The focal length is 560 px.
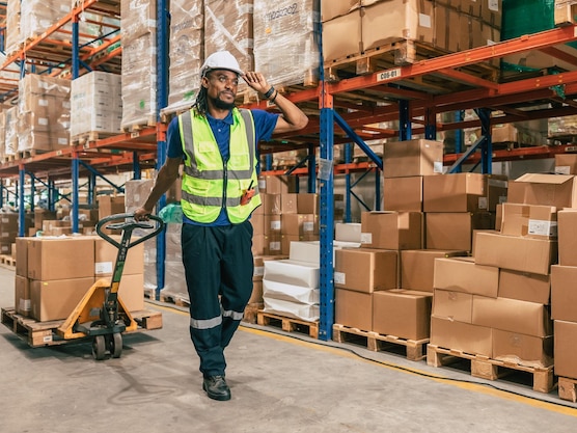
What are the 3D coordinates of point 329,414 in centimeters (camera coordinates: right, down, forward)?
(24, 116, 326)

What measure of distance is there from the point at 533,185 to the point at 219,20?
12.8ft

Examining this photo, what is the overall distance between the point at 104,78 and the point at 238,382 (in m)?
6.83

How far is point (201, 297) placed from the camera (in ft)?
11.1

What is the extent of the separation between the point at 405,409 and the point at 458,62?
255 cm

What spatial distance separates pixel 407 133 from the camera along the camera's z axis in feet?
19.8

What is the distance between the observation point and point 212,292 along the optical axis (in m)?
3.42

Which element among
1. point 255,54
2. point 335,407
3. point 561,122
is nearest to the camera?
point 335,407

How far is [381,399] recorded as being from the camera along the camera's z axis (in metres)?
3.55

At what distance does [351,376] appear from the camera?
406 cm

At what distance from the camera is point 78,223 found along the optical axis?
11.3 metres

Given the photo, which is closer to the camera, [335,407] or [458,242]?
[335,407]

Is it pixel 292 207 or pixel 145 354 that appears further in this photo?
pixel 292 207

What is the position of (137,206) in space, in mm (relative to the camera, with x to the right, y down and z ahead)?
(-2192, -151, 8114)

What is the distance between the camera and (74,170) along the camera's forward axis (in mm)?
10374

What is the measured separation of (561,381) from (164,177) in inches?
114

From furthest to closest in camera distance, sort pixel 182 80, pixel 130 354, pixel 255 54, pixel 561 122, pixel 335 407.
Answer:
1. pixel 561 122
2. pixel 182 80
3. pixel 255 54
4. pixel 130 354
5. pixel 335 407

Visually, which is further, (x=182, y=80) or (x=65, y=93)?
(x=65, y=93)

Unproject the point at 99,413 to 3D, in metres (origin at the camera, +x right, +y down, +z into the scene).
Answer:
(-1.11, 1.16, 3.29)

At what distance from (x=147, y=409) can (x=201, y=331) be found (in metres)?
0.56

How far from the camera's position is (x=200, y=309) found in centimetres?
340

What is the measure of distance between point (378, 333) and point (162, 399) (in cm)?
204

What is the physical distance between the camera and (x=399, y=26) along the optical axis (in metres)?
4.43
